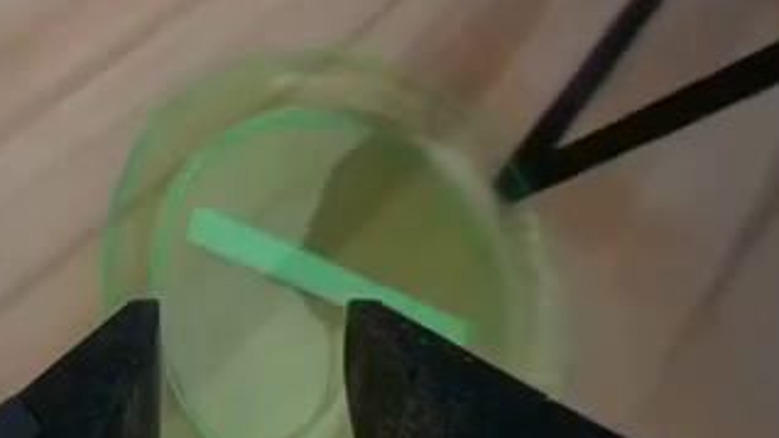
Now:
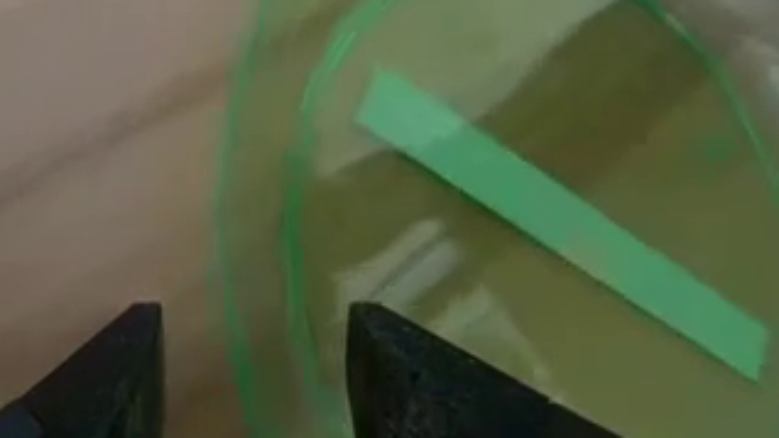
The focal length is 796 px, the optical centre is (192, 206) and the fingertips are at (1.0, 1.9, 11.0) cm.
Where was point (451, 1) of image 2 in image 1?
[246, 156]
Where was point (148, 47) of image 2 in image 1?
[56, 222]
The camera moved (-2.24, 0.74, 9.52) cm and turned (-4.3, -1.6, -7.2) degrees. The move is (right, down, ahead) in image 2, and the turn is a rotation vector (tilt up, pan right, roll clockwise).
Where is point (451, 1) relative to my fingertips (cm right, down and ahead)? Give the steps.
Same point in image 1: (246, 156)
Lens distortion: small
Without the rotation = (246, 156) rotated by (4.3, 1.6, 7.2) degrees = (278, 104)
Parallax in x = 278 - 451 = -173 px
Pixels from centre = 278 - 192 = 86 px
Depth = (focal length * move right - pixels from centre * move ahead) / parallax = (796 * (-2.24) - 86 * 9.52) / (-173) = (-1783.04 - 818.72) / (-173) = -2601.76 / (-173) = 15.0 cm
Right of the camera = (x - centre x) * depth / focal length = (451 - 192) * 15.0 / 796 = 4.9 cm
Down from the camera = (y - centre y) * depth / focal length = (1 - 206) * 15.0 / 796 = -3.9 cm
Offset = (right, down, depth) - fingertips = (4.9, -3.9, 15.0) - (1.0, 1.9, 11.0) = (3.9, -5.8, 4.0) cm
Between the fingers? no
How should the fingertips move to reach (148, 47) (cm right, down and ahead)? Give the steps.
Same point in image 1: (56, 222)
Lens distortion: small
Without the rotation = (56, 222) rotated by (4.3, 1.6, 7.2) degrees = (81, 147)
Parallax in y = 147 - 47 = 100 px
Pixels from centre = 147 - 206 = -59 px
Depth = (focal length * move down - pixels from centre * move ahead) / parallax = (796 * 0.74 - (-59) * 9.52) / 100 = (589.04 - (-561.68)) / 100 = 1150.72 / 100 = 11.5 cm
Right of the camera = (x - centre x) * depth / focal length = (148 - 192) * 11.5 / 796 = -0.6 cm
Down from the camera = (y - centre y) * depth / focal length = (47 - 206) * 11.5 / 796 = -2.3 cm
Offset = (right, down, depth) - fingertips = (-0.6, -2.3, 11.5) - (1.0, 1.9, 11.0) = (-1.6, -4.2, 0.5) cm
Between the fingers? no
